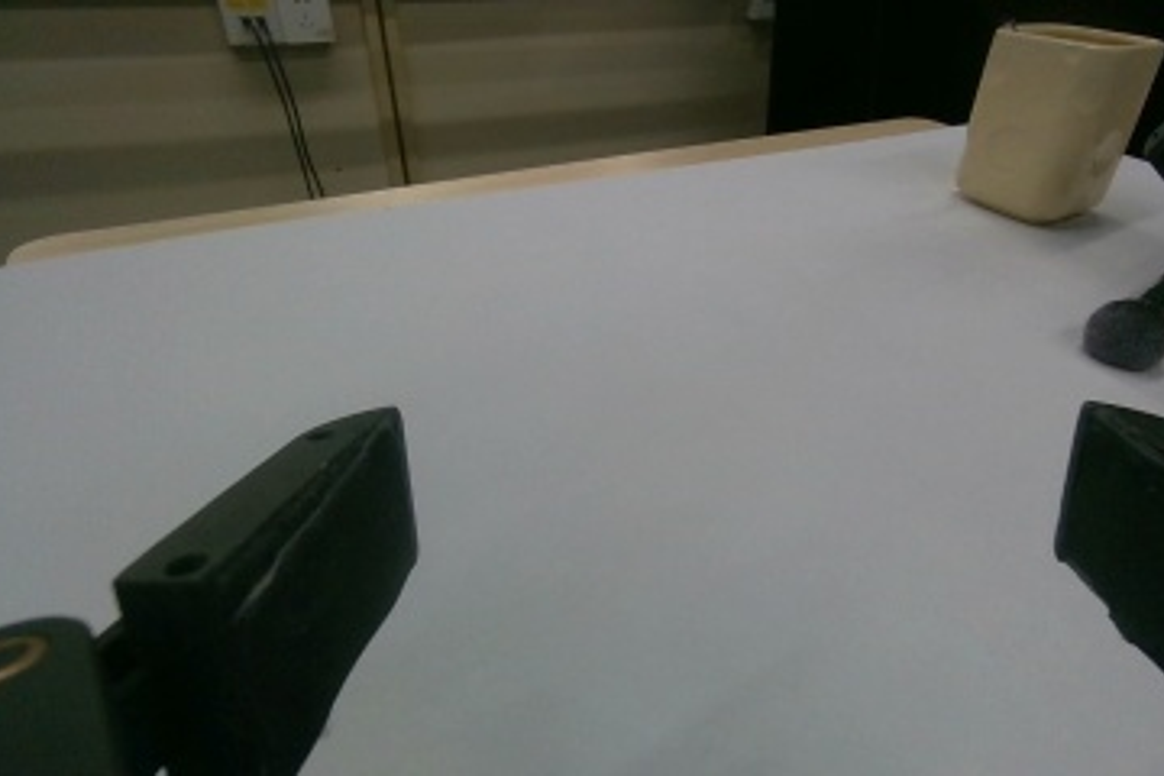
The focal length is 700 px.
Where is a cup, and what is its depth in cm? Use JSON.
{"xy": [1068, 72], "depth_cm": 40.9}
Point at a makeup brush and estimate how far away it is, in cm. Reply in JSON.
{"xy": [1130, 331], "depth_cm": 31.3}
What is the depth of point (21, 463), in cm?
23.4
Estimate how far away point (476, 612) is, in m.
0.19
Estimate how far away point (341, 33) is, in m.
1.29
